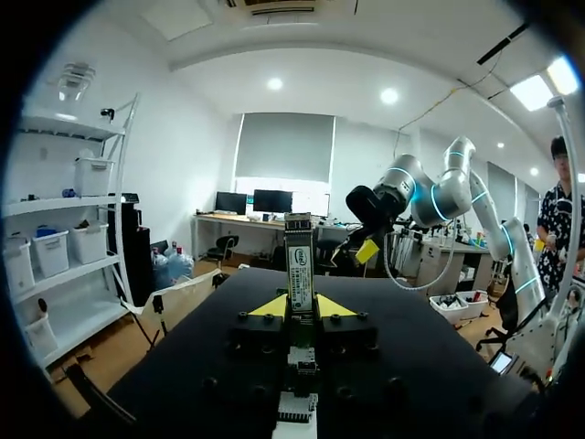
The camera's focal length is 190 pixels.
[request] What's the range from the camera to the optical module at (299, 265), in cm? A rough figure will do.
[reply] 11 centimetres.
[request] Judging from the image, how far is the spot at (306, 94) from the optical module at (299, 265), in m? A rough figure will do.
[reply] 2.88 metres.
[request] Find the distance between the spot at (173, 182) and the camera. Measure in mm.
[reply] 2018 millimetres.
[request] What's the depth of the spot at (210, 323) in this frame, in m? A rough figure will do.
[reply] 0.36 metres.
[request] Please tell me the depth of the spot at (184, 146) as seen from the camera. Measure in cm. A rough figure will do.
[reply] 210 centimetres.
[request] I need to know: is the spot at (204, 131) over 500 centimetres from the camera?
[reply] No.
